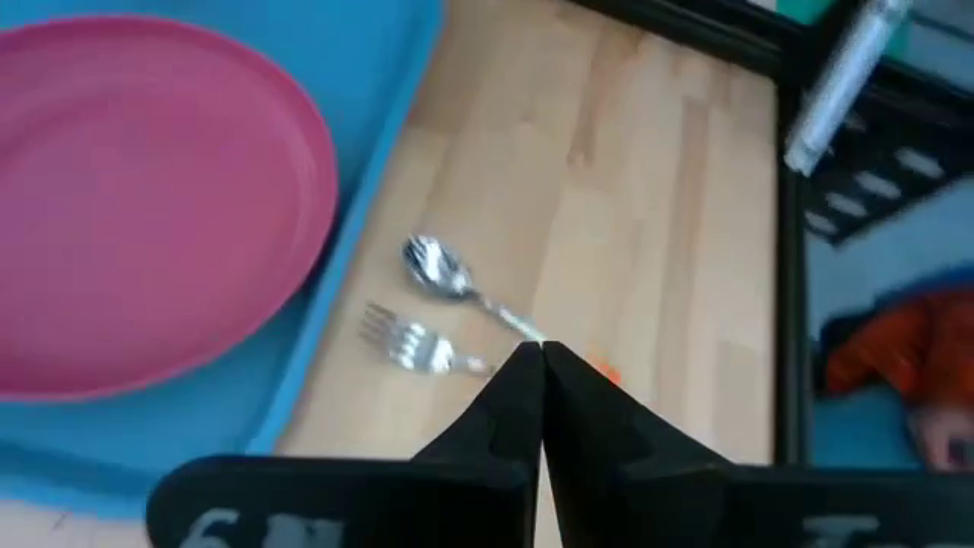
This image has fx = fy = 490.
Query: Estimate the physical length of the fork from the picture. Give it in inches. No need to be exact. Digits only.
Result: 3
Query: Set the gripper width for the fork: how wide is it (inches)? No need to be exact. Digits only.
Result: 1
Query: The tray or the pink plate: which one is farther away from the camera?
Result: pink plate
